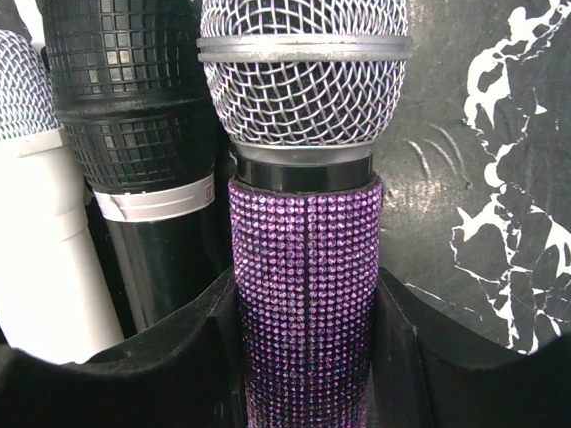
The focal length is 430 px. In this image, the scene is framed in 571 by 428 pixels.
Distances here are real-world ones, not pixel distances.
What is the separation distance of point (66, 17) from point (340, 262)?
93 millimetres

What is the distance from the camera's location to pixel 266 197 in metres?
0.10

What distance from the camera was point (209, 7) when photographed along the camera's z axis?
97mm

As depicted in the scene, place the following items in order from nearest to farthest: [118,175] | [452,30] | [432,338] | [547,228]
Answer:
[432,338] < [118,175] < [452,30] < [547,228]

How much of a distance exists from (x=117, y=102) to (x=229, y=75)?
0.122 feet

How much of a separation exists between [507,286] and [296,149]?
0.412ft

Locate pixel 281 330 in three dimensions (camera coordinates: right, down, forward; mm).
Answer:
(-1, 29, 110)

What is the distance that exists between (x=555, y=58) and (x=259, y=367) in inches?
5.69

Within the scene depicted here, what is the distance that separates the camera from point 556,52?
5.79 inches

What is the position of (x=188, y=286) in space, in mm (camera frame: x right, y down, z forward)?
(-31, 24, 144)

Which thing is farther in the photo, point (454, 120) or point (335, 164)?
point (454, 120)

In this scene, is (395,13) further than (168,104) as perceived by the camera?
No

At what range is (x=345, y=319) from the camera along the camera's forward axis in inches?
4.34

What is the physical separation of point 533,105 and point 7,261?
0.611 feet

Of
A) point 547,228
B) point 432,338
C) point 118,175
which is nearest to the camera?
point 432,338

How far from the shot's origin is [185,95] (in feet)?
0.40

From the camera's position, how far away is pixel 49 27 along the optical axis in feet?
0.38

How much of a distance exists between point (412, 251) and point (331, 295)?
0.07m

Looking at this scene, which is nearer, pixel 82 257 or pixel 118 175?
pixel 118 175

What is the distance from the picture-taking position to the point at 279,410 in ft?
0.38

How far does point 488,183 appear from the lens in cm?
16.2

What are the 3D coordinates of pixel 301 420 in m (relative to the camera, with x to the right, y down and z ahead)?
(0.004, 0.056, 0.116)

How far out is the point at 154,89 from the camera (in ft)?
0.38
